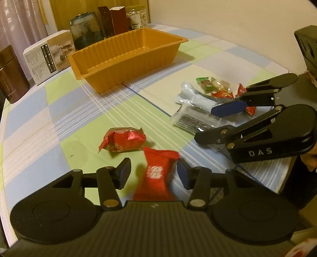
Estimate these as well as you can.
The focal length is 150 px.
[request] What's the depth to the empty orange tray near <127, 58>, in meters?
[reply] 0.268
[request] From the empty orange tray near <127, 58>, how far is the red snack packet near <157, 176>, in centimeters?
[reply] 22.9
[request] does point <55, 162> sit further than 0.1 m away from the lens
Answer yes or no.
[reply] yes
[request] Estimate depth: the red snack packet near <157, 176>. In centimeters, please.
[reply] 14.9
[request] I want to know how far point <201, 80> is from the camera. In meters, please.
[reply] 0.279
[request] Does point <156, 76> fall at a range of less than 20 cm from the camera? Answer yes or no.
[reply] no
